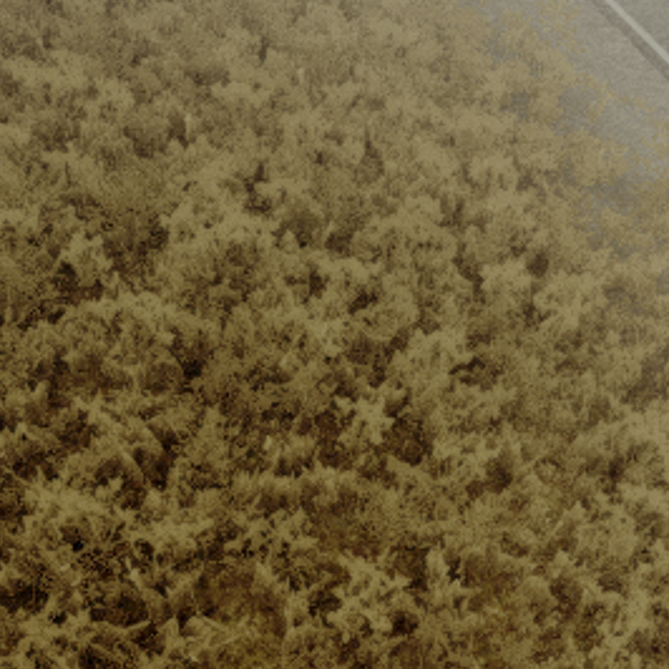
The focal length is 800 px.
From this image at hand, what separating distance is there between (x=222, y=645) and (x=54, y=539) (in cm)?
124

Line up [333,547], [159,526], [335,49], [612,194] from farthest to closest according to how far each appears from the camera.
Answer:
[335,49] → [612,194] → [333,547] → [159,526]

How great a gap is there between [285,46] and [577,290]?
5.37 metres

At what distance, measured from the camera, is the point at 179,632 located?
17.4 ft

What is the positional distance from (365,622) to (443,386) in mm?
2004

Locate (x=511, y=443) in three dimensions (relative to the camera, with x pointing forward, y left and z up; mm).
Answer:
(6284, -1445, -887)

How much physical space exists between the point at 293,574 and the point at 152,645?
3.27 feet

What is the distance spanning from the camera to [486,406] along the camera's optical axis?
6.41 metres

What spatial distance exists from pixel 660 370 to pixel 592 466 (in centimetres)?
152

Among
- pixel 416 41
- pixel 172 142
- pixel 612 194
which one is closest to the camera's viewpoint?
pixel 172 142

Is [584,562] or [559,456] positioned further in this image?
[559,456]

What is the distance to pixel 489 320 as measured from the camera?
7.46 metres

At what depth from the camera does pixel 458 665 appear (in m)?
5.28

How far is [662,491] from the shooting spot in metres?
6.18

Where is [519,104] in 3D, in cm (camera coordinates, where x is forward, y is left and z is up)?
(1075, -253, 307)

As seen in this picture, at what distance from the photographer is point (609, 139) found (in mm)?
10419

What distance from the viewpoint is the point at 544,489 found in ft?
20.4

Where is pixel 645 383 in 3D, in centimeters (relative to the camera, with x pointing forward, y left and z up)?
(739, -302, -48)

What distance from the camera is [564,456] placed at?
259 inches

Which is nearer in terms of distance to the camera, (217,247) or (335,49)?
(217,247)

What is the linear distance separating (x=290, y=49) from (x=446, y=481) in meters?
6.85

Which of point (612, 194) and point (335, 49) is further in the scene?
point (335, 49)

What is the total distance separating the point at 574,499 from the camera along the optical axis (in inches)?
251
